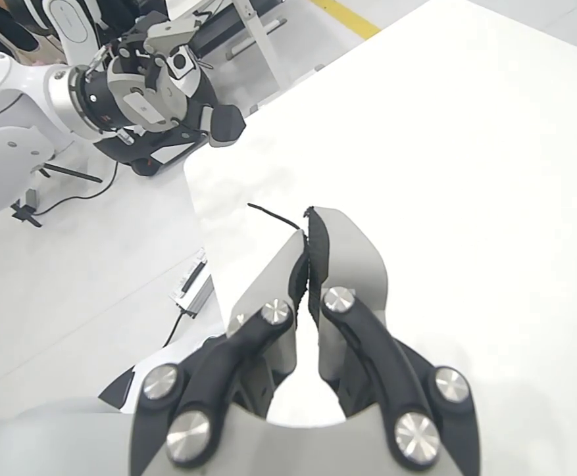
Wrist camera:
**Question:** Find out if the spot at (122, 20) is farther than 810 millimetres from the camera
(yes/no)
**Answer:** yes

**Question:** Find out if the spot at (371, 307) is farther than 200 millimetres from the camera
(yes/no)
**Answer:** no

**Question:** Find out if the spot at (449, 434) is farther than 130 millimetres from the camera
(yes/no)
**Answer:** no

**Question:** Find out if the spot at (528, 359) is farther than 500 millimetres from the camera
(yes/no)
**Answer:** no

